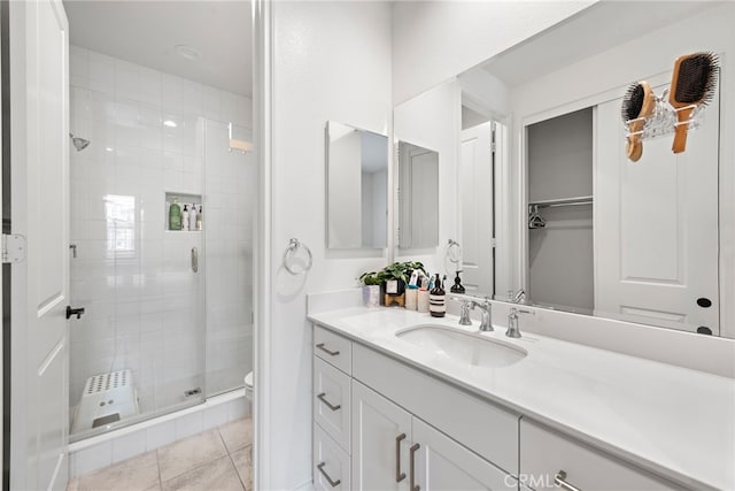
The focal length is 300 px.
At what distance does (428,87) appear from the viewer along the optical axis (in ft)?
5.05

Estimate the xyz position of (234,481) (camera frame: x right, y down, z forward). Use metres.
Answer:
(-0.66, 1.17, 1.50)

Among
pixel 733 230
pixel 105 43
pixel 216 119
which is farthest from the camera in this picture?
pixel 216 119

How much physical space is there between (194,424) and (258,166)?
1.69 meters

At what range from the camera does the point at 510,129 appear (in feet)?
4.00

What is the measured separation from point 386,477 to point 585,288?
2.95ft

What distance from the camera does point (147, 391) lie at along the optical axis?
2.19 metres

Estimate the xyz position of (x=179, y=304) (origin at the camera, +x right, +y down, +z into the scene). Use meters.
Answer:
(-1.47, 0.46, 2.37)

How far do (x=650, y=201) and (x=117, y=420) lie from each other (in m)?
2.79

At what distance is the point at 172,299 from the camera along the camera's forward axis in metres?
2.35

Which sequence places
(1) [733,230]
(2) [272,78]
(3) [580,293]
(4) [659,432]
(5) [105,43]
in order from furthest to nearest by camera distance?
(5) [105,43] → (2) [272,78] → (3) [580,293] → (1) [733,230] → (4) [659,432]

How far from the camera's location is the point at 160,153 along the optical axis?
2299mm

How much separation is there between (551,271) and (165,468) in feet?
6.89

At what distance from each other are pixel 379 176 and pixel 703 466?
150cm

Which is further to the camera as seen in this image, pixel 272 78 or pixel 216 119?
pixel 216 119

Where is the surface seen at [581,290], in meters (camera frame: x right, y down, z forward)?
(0.73, 0.15, 1.03)

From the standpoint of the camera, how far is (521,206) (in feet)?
3.92

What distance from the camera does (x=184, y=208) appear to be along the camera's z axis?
94.5 inches

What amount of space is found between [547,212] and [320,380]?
3.73 ft

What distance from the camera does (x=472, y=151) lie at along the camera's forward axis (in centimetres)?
137

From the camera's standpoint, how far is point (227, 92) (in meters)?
2.57

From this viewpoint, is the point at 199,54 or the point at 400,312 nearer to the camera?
the point at 400,312

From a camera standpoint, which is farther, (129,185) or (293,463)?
(129,185)
